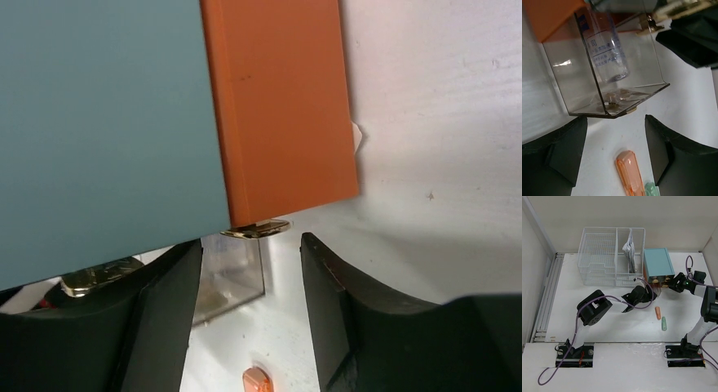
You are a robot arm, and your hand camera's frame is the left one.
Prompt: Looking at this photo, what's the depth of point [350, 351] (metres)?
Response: 0.065 m

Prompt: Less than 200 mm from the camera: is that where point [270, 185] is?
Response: Yes

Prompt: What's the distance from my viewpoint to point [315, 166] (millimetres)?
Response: 135 mm

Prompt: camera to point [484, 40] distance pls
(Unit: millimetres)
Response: 110 mm

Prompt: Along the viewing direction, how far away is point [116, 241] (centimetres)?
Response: 8.8 cm

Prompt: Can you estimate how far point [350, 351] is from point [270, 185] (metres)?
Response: 0.067 m

